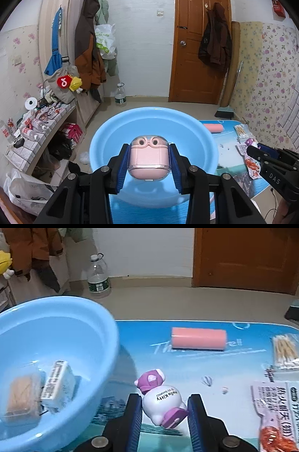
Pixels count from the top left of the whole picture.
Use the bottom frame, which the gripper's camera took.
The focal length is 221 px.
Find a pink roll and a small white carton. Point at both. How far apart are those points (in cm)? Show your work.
Pink roll: pixel (199, 339), depth: about 33.9 cm
Small white carton: pixel (59, 385), depth: about 23.4 cm
Difference across the image: about 18.6 cm
Depth difference = 33.9 - 23.4 = 10.5 cm
Straight-line distance = sqrt(difference across the image^2 + depth difference^2) = sqrt(18.6^2 + 10.5^2) = 21.4 cm
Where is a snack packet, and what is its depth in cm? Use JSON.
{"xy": [282, 416], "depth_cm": 24.3}
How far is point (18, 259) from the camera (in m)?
0.825
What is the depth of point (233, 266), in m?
1.521
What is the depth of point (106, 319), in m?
0.254
